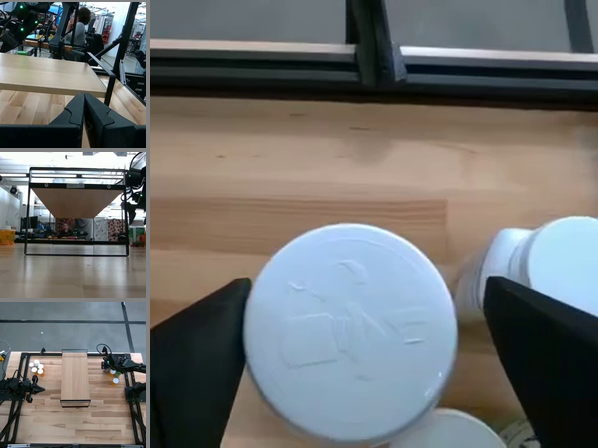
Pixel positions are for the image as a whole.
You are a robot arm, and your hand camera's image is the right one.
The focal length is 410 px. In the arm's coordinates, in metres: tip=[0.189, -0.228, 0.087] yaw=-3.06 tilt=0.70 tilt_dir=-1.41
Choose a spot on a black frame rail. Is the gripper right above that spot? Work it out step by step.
Black frame rail: at (380, 56)
Where the gripper would land: (377, 292)
Error right in the image ≈ 0.008 m
Error up in the image ≈ 0.142 m
Image right, in the arm's axes = (cos(yaw), sin(yaw)) = (cos(-3.06), sin(-3.06)) = (-0.997, -0.082)
Image up, in the arm's axes = (-sin(yaw), cos(yaw)) = (0.082, -0.997)
Move = error right · image right + error up · image up = 0.008 · (-0.997, -0.082) + 0.142 · (0.082, -0.997) = (0.004, -0.142) m
Goal = tip + move = (0.189, -0.228) + (0.004, -0.142) = (0.193, -0.370) m
Distance to move = √(0.004² + (-0.142)²) = 0.142 m
Lined up (within 0.02 m)? 0.142 ≥ 0.02, so no
